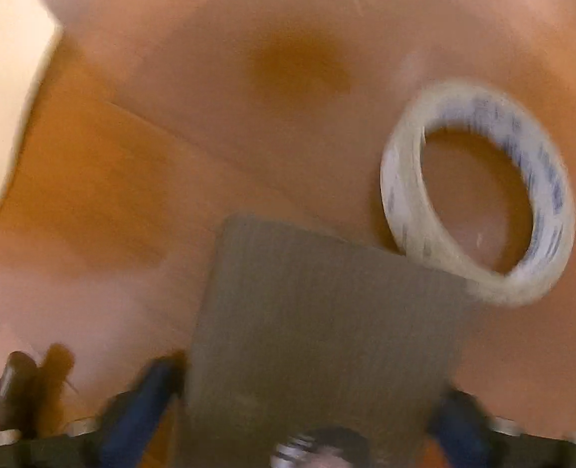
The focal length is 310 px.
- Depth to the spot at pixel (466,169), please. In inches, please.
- 5.2 in.
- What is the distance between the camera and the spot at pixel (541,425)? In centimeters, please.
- 11.0 cm.
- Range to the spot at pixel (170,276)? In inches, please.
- 4.9 in.
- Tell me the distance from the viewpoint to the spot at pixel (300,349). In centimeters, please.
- 8.5 cm.
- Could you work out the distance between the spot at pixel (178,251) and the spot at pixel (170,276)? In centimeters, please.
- 1.1 cm.
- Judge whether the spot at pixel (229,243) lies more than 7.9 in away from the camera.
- No.
